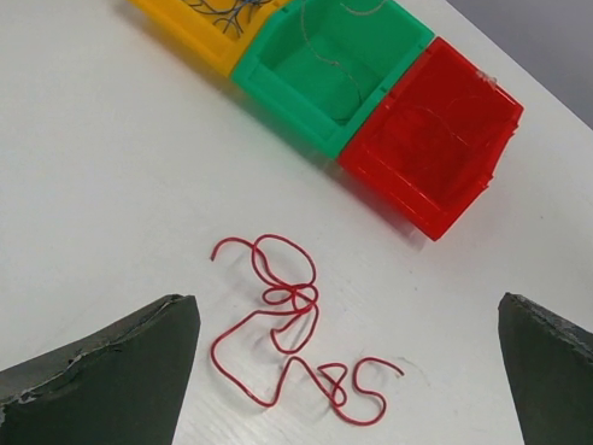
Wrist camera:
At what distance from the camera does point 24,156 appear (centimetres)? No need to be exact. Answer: around 41 centimetres
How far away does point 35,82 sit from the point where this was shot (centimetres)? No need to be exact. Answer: around 45 centimetres
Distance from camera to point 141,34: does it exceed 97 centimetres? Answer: no
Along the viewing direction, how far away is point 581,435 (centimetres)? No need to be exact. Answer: around 9 centimetres
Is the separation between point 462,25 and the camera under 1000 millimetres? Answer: yes
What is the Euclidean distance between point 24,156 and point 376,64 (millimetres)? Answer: around 360 millimetres
